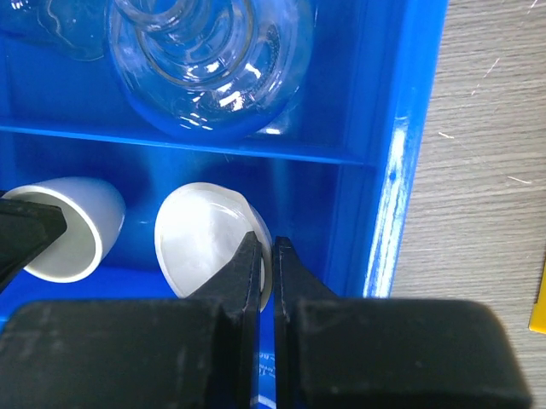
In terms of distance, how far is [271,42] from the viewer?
0.378 ft

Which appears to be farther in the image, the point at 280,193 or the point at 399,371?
the point at 280,193

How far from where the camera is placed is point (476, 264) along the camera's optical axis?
0.19 meters

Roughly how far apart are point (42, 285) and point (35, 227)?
0.05m

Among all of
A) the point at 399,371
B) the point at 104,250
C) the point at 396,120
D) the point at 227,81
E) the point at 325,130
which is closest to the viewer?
the point at 399,371

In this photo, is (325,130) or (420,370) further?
(325,130)

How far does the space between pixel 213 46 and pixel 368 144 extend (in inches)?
2.36

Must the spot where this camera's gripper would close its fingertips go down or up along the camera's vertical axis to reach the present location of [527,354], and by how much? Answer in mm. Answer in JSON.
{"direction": "down", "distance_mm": 74}

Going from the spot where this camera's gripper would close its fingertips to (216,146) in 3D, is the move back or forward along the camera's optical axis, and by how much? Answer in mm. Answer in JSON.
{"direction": "back", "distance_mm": 28}

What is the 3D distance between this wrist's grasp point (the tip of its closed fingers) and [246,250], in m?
0.03

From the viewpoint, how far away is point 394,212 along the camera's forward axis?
0.326 ft

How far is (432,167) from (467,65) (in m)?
0.05

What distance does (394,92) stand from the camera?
0.301 ft

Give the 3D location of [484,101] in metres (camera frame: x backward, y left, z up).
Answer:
(-0.169, -0.107, 0.052)

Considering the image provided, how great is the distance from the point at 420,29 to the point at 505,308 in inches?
7.15

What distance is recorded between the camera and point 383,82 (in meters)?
0.10

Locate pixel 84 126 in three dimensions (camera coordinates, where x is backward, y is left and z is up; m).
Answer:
(-0.159, 0.091, 0.037)

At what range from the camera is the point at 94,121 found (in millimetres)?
178

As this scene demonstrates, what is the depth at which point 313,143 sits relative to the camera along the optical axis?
0.569 ft

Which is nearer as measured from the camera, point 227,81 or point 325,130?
point 227,81

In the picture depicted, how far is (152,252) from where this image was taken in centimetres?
19.6

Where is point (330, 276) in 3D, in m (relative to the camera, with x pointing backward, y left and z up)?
(-0.182, -0.031, -0.039)

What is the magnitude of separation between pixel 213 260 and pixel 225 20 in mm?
102

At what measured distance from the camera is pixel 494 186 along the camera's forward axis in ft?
0.59

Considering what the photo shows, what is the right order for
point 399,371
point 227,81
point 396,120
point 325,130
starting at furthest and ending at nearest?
1. point 325,130
2. point 227,81
3. point 396,120
4. point 399,371

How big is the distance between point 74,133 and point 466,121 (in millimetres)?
181

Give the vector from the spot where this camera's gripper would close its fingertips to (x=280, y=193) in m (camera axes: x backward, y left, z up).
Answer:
(-0.033, -0.006, 0.024)
